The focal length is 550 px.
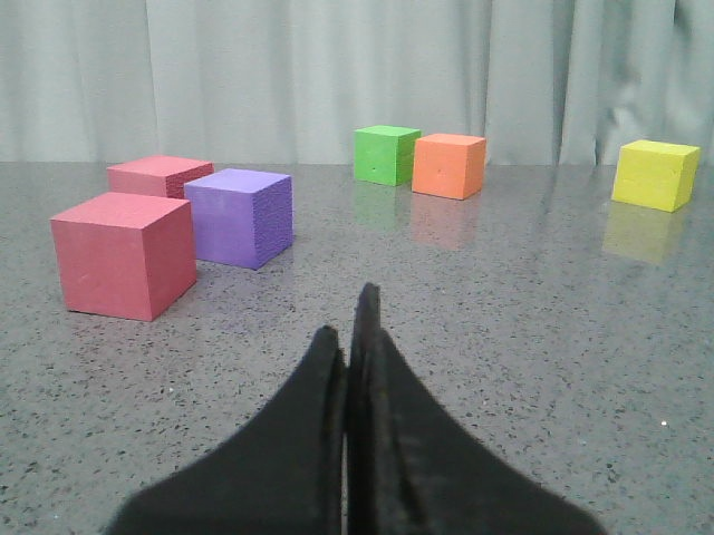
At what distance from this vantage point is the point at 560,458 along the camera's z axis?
0.233 metres

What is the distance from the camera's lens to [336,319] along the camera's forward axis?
34.4cm

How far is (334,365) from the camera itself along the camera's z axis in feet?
0.346

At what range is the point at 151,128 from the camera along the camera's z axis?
74.0cm

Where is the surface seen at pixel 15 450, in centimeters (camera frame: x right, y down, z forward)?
(-14.5, 8.8, 23.3)

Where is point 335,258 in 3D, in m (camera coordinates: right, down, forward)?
(-0.018, 0.012, 0.437)

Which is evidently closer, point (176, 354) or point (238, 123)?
point (176, 354)

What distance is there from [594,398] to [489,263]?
6.73 inches

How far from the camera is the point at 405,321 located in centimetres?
34.2

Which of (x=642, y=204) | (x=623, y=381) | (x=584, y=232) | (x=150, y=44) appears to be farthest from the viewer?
(x=150, y=44)

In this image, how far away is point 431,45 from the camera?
718 mm

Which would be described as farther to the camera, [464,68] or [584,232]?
[464,68]

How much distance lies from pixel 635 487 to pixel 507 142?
59.8cm

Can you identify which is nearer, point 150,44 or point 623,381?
point 623,381

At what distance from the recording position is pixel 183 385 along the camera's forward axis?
0.914ft

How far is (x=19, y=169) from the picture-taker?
70.5cm

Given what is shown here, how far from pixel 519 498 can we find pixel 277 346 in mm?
262

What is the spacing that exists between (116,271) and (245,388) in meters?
0.118

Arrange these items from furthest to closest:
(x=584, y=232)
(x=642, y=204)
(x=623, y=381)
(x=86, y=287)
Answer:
1. (x=642, y=204)
2. (x=584, y=232)
3. (x=86, y=287)
4. (x=623, y=381)

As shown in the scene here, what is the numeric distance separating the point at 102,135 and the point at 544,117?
23.59 inches

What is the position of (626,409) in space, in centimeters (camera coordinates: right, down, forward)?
(12.9, 8.0, 26.5)

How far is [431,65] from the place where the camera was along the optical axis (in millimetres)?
726

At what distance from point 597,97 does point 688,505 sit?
0.648 meters
